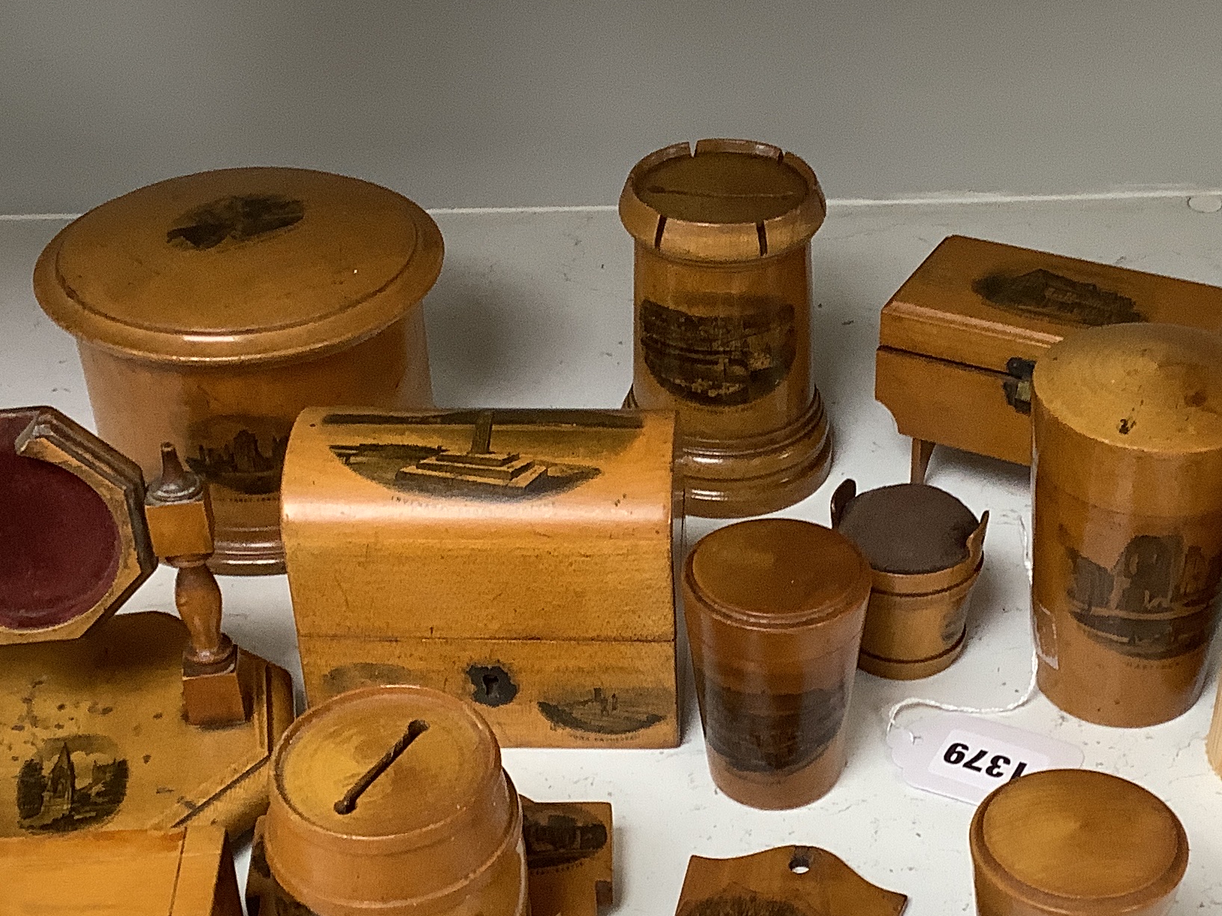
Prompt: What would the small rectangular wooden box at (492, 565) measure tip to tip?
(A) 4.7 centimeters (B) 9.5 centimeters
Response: B

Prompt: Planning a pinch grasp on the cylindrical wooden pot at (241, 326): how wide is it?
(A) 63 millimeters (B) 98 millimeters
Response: B

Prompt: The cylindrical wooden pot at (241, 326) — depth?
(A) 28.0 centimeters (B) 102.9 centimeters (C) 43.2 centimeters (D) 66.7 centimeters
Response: D

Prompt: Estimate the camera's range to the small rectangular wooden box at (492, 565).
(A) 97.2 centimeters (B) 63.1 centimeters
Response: B

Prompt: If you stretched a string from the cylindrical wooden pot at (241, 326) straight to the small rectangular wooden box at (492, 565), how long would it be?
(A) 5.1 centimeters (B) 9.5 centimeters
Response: B

